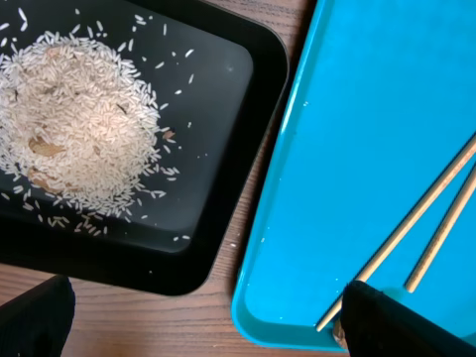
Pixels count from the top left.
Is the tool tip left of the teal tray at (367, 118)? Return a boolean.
true

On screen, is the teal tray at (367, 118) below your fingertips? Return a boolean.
false

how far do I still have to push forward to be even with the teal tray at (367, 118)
16.5 centimetres

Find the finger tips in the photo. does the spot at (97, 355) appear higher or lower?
lower

